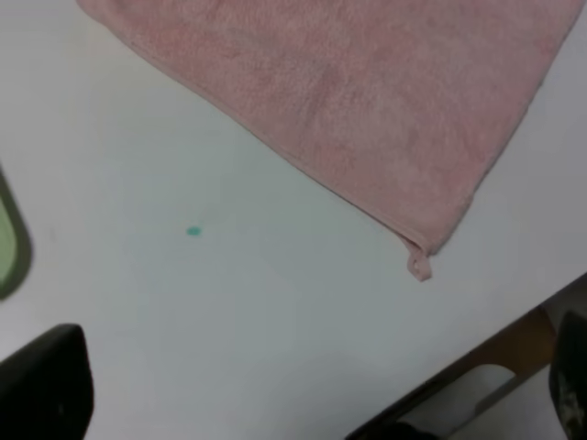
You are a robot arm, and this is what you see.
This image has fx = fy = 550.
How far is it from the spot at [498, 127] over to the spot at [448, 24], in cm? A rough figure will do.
9 cm.
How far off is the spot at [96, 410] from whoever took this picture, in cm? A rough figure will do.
31 cm.
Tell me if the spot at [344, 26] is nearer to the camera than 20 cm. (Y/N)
N.
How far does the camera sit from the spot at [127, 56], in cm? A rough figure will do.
38 cm.
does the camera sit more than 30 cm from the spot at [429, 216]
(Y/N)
Y.
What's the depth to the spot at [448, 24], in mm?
429 mm.
